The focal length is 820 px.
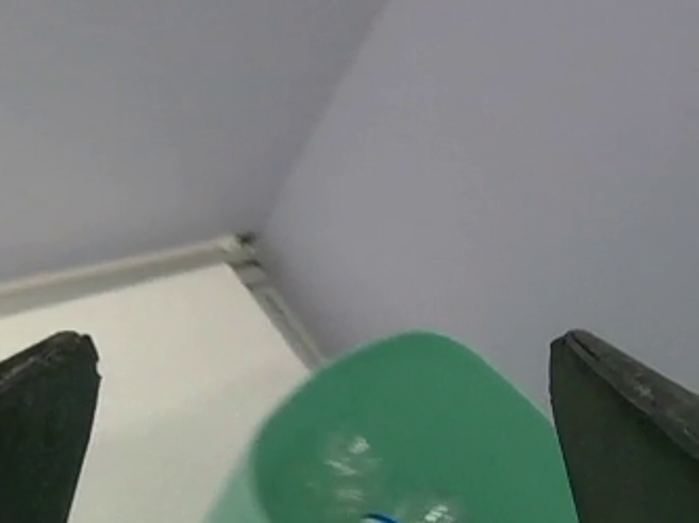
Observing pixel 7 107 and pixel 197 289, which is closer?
pixel 7 107

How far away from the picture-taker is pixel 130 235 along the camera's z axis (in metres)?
0.782

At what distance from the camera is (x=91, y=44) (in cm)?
58.0

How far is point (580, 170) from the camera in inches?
25.25

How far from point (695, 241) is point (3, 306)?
1.851 ft

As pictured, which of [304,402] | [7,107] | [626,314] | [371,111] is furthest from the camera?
[371,111]

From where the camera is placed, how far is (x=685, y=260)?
0.596m

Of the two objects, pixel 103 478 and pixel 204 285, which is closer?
pixel 103 478

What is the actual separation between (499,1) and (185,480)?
46.7 cm

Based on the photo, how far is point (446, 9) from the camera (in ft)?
2.302

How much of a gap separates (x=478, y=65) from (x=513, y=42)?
38 mm

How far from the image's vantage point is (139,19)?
588mm

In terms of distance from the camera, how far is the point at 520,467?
1.701ft

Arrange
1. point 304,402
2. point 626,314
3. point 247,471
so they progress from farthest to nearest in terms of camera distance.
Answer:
point 626,314, point 304,402, point 247,471

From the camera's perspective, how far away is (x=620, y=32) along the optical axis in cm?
60.0

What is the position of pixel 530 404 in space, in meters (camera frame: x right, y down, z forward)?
(0.112, 0.088, 0.505)

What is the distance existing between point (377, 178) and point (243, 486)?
448mm

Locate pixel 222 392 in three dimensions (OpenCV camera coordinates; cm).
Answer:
(-11.6, 12.0, 75.1)

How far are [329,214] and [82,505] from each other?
37.0 centimetres

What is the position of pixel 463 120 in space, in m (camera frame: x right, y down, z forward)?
(0.099, -0.122, 0.708)

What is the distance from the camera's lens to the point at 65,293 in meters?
0.747

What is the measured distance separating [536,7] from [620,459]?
0.589 meters
